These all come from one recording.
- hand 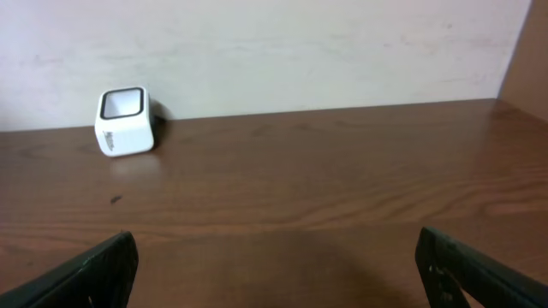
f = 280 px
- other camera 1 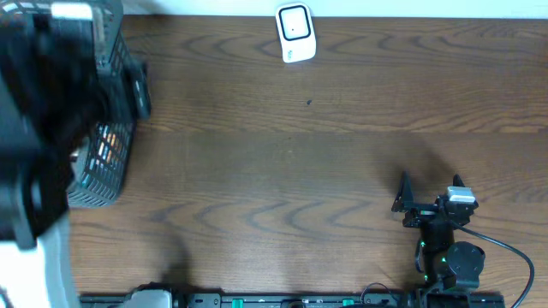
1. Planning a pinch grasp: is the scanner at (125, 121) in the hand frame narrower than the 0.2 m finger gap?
Yes.
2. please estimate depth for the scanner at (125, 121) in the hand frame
0.460 m.
